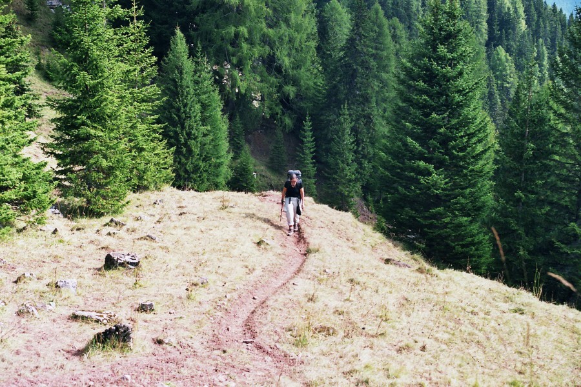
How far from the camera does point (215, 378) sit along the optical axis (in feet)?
20.5

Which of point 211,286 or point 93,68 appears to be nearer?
point 211,286

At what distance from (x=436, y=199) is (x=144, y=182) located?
14281mm

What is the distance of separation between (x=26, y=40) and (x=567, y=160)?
2785cm

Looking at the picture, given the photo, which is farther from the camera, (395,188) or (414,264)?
(395,188)

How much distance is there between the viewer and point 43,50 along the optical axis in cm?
3772

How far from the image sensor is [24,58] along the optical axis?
13.1 meters

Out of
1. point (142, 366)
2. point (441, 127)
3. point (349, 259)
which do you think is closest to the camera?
point (142, 366)

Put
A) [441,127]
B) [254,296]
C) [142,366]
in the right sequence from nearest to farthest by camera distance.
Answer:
[142,366]
[254,296]
[441,127]

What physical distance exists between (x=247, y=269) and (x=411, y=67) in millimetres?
16128

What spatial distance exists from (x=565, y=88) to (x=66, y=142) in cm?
2653

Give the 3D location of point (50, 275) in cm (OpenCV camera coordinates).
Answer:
(-533, 183, 940)

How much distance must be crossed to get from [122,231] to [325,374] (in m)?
9.11

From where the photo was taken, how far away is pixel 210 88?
33.8 meters

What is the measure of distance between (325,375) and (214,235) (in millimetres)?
7695

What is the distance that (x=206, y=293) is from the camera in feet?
30.3

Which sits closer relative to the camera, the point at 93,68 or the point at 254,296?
the point at 254,296

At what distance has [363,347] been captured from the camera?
757 centimetres

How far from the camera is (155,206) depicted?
1745 centimetres

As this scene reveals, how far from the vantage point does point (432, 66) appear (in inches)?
838

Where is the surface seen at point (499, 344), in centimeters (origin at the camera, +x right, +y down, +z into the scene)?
(414, 300, 839)

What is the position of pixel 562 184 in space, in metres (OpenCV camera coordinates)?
(16.09, -0.55, 25.00)

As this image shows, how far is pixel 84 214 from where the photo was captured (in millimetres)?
14875
